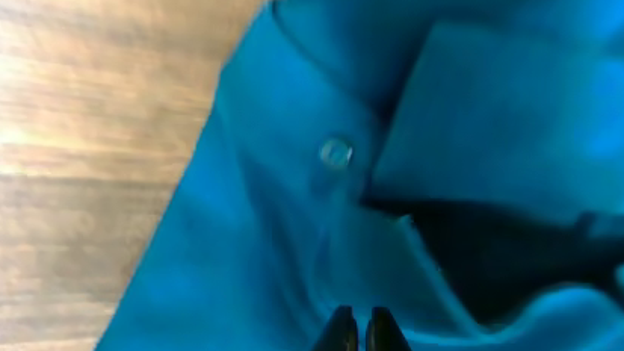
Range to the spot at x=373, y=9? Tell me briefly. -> The camera depth at the spot at x=373, y=9 is 175mm.
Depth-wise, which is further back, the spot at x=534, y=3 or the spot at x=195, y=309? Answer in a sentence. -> Of the pair the spot at x=534, y=3 and the spot at x=195, y=309, the one farther out is the spot at x=195, y=309.
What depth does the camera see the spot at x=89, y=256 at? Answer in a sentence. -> The estimated depth of the spot at x=89, y=256 from the camera is 202mm.
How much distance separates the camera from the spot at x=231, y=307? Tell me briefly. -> The camera is separated from the spot at x=231, y=307 by 209mm.
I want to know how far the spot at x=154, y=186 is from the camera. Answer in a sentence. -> Relative to the camera, the spot at x=154, y=186 sits at a depth of 196mm.
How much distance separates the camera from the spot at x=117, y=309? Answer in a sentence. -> Looking through the camera, the spot at x=117, y=309 is about 213mm away.
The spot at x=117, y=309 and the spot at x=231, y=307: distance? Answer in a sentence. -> The real-world distance between the spot at x=117, y=309 and the spot at x=231, y=307 is approximately 47mm.
